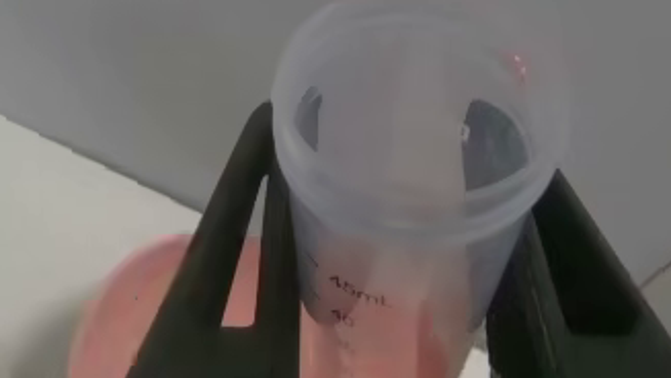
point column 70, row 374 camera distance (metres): 0.234
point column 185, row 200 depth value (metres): 0.403
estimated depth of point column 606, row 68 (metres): 0.305
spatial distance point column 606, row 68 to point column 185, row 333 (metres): 0.278
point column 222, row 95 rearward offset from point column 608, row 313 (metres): 0.269
